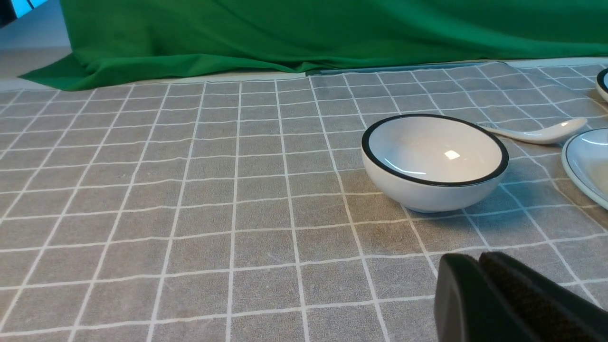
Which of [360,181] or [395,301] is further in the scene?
[360,181]

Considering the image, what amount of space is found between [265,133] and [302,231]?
168 millimetres

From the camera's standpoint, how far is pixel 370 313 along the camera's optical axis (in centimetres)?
27.6

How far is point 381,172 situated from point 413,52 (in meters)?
0.370

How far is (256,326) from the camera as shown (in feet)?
0.885

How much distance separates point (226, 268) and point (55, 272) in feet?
0.400

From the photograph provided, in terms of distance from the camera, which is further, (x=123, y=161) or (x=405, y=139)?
(x=123, y=161)

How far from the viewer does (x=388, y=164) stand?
1.193ft

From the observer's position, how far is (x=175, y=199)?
0.379 m

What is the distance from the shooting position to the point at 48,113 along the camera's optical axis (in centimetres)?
52.5

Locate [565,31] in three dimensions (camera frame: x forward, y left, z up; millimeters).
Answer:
(630, -380, 212)

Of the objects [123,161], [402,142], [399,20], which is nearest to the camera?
[402,142]

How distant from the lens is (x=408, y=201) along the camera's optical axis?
1.065 feet

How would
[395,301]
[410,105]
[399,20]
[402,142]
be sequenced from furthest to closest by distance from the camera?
[399,20] > [410,105] > [402,142] > [395,301]

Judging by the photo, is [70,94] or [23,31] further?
[23,31]

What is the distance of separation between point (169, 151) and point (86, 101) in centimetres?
18.9

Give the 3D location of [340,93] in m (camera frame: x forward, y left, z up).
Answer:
(0.563, -0.046, 0.109)

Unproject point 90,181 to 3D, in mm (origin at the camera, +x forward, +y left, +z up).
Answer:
(404, 201, -5)

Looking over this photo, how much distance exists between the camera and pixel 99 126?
49.5cm

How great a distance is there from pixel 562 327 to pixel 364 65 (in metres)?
0.577

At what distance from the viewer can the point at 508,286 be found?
97mm

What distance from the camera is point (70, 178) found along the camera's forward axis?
407 mm

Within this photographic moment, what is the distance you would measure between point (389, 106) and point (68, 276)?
0.384 meters
